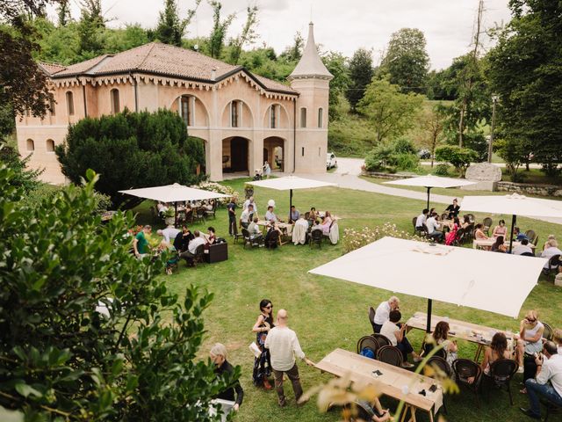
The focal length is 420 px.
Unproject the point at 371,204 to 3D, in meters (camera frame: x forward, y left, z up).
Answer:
(24.83, -5.31, 0.39)

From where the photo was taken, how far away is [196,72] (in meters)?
30.4

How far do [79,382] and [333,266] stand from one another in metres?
5.34

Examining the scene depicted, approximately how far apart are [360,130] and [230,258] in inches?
1988

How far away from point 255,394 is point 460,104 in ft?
129

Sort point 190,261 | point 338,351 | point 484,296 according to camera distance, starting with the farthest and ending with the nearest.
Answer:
point 190,261, point 338,351, point 484,296

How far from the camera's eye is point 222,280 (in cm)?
1254

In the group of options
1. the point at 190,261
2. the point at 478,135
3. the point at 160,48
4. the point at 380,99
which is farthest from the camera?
the point at 380,99

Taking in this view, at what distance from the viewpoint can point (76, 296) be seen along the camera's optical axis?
2.70 metres

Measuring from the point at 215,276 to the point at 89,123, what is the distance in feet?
37.4

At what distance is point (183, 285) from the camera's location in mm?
12133

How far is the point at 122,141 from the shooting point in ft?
62.2

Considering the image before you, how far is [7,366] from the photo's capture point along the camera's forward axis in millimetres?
2379

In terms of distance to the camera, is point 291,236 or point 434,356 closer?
point 434,356

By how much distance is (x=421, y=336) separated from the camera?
9.38 m

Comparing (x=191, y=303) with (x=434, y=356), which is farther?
(x=434, y=356)

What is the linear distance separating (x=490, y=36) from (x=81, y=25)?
40237 mm

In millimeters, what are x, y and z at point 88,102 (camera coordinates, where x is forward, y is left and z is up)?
(28250, 12824, 7215)

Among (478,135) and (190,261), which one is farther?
(478,135)

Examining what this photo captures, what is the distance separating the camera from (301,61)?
124 ft

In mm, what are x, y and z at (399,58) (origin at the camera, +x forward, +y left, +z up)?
(74562, -20894, 26754)

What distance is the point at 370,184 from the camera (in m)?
33.9

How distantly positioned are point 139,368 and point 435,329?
624cm
